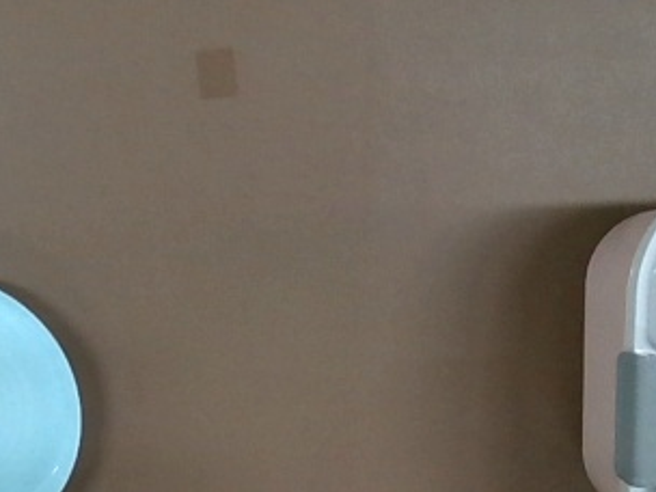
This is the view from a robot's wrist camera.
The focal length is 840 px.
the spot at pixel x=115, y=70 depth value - 0.53 metres
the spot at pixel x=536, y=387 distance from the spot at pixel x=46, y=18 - 0.39 metres
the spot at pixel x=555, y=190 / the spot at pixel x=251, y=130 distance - 0.20 metres
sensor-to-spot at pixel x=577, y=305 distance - 0.55 metres
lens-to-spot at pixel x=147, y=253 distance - 0.53 metres
